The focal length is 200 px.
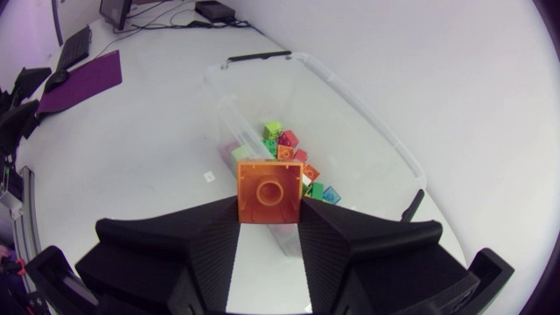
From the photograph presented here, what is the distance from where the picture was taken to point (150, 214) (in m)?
0.263

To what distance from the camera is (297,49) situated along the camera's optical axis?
649 millimetres

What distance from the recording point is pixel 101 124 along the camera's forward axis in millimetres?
325

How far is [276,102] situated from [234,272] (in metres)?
0.291

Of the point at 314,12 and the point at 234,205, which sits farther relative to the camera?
the point at 314,12

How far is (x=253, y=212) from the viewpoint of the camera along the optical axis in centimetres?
9.4

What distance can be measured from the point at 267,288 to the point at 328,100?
1.009 ft

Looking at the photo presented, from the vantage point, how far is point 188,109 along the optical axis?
407 millimetres

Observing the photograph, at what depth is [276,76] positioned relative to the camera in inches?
11.94

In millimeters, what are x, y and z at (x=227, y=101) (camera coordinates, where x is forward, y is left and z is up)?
(195, 46, 47)

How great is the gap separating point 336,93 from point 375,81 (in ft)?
0.958

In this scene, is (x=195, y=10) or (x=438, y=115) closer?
(x=438, y=115)

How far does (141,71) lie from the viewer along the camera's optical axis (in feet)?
1.479

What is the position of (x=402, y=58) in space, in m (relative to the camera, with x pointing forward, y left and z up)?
(0.391, -0.331, 0.227)

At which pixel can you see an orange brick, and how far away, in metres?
[269, 185], 0.095 metres

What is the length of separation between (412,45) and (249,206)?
520 mm

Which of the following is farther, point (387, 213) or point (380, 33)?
point (380, 33)

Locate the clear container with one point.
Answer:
(372, 131)

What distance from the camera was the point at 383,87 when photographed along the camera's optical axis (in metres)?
0.473
